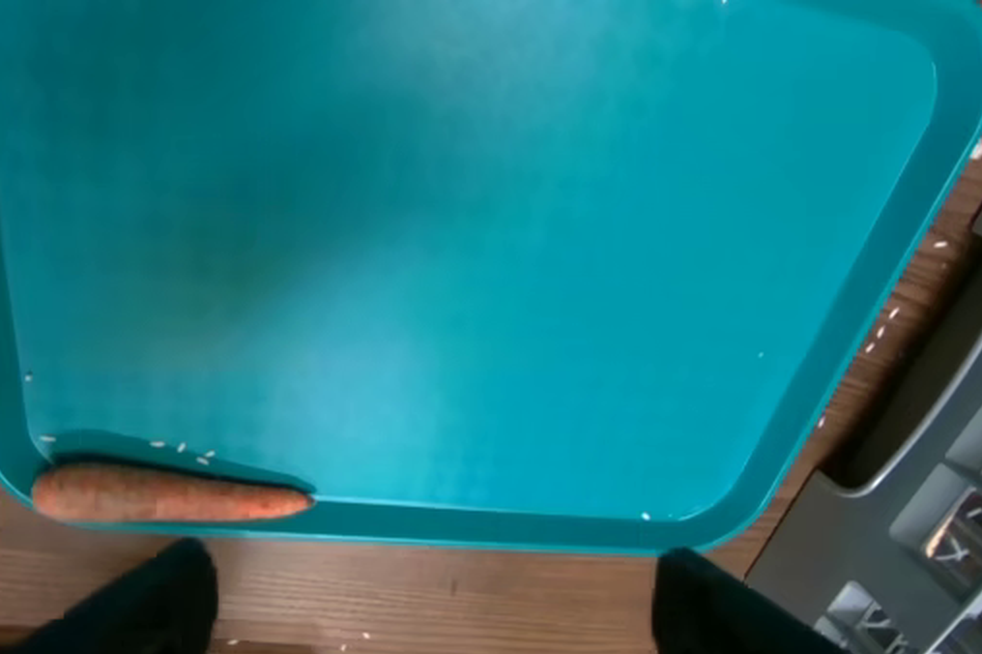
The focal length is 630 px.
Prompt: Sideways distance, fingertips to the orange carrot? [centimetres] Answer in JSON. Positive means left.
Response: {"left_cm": 13.0}

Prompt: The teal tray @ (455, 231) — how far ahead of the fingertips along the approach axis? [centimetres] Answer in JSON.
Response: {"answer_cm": 19.6}

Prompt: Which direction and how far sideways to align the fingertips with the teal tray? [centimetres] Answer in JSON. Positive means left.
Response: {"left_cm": -0.8}

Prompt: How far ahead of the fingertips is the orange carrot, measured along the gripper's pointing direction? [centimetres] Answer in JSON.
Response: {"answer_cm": 16.8}

